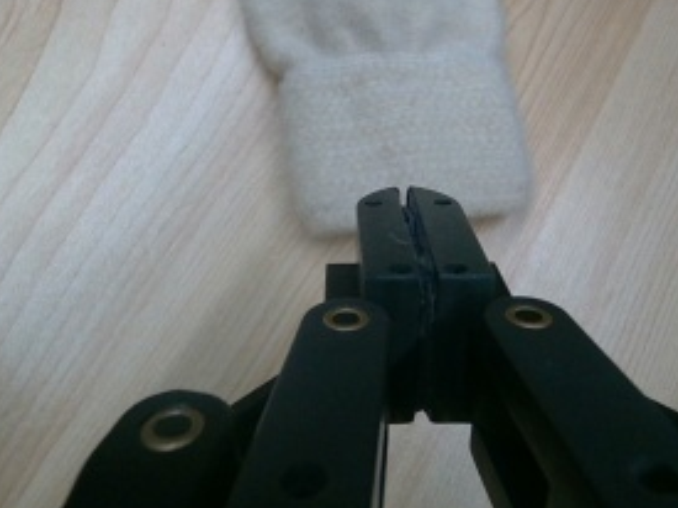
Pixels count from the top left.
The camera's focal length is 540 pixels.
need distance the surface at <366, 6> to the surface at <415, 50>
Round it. 2 cm.
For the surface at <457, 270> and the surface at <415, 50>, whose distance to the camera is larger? The surface at <415, 50>.
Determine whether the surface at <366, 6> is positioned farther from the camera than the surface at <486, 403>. Yes.
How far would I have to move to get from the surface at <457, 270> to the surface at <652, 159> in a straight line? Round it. 14 cm.
